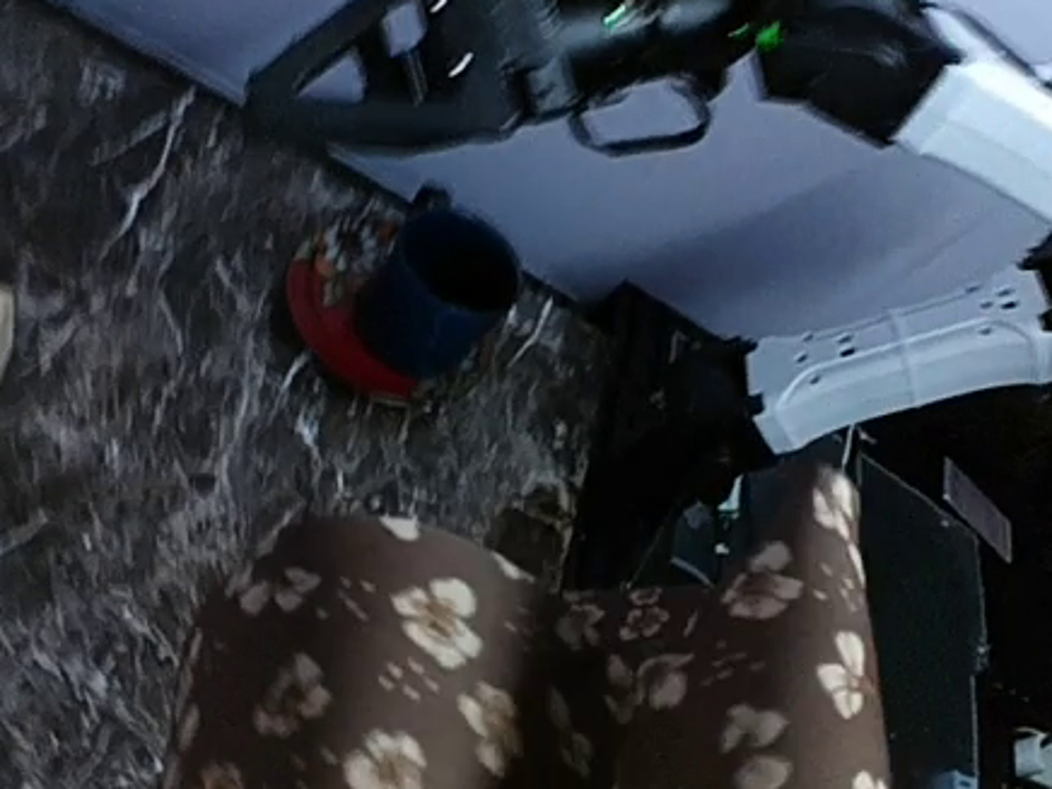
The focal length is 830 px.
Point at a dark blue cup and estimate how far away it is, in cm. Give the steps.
Pixel: (466, 271)
Endpoints: (389, 367), (486, 223)
Size in pixels = √((486 − 389)² + (367 − 223)²) = 174 px
Physical size ≈ 11.6 cm
Distance from the camera = focal length × physical size / size in pixels = 830 × 11.6 / 174 = 55.3 cm
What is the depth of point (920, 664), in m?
0.746
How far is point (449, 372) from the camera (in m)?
0.596
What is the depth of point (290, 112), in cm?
22.7
